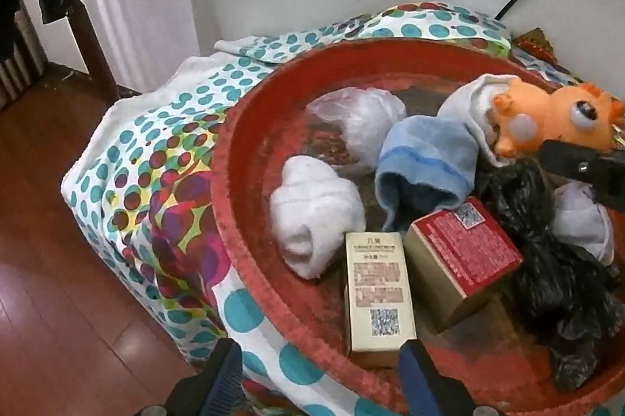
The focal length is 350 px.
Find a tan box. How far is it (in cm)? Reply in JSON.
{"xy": [379, 293], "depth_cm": 15.7}
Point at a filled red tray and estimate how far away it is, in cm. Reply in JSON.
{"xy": [257, 280], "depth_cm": 15.1}
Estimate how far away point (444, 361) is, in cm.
16.9
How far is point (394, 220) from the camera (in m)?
0.18
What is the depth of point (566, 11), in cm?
29.9
